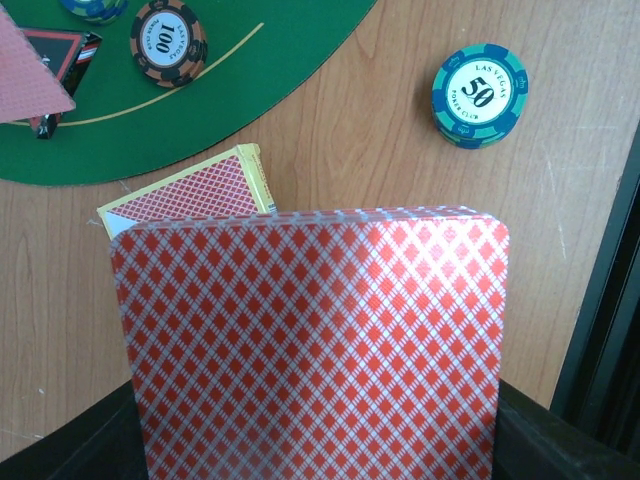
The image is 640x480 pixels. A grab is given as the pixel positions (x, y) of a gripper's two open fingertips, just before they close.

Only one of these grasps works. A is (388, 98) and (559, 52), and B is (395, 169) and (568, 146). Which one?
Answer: A

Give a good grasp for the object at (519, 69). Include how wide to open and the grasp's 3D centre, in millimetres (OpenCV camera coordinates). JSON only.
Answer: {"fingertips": [[425, 51], [520, 151]], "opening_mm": 65, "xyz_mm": [73, -66, 181]}

